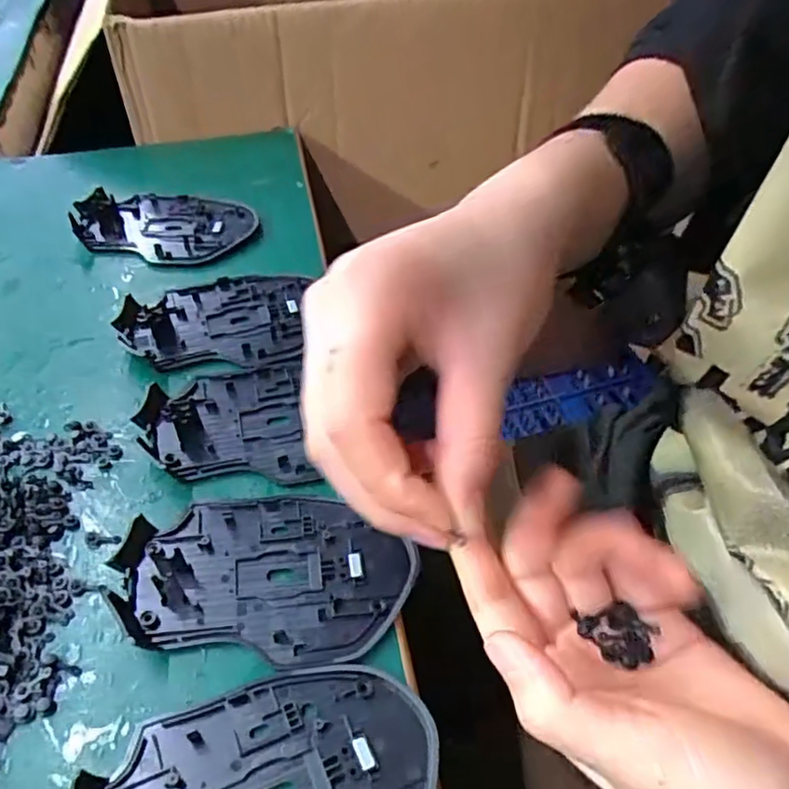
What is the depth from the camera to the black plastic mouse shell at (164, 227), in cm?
40.0
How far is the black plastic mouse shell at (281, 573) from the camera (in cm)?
24.7
